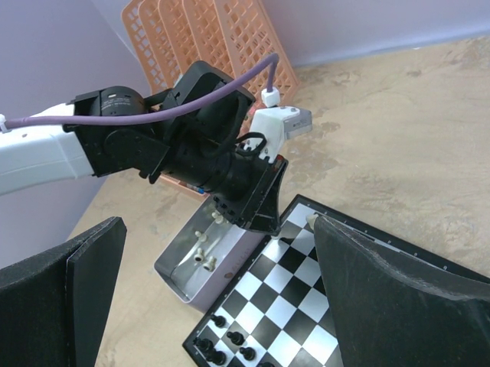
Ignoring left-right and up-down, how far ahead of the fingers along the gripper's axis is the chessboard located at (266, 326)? Close to 4.6 cm.
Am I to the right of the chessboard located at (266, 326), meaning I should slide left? nope
